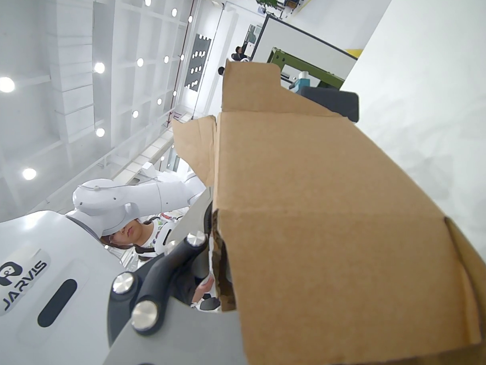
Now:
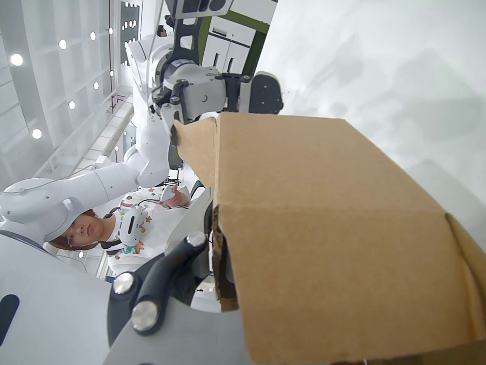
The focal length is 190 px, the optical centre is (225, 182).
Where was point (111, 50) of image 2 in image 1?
[178, 74]
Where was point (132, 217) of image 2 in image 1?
[169, 230]
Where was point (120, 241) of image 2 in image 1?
[153, 250]
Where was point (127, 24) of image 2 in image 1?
[198, 53]
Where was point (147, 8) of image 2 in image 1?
[217, 42]
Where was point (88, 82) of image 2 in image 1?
[153, 97]
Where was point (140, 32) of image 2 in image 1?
[207, 62]
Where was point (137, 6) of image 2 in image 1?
[209, 39]
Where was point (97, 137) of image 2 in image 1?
[149, 145]
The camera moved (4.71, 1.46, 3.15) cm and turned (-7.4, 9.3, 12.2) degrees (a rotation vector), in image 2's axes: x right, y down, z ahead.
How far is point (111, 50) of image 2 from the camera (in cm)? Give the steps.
Match in image 1: (178, 74)
Lens distortion: too large to triangulate
Depth ~ 571.4 cm
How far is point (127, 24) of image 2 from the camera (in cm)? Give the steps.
Match in image 1: (198, 53)
Lens distortion: too large to triangulate
Depth ~ 543.5 cm
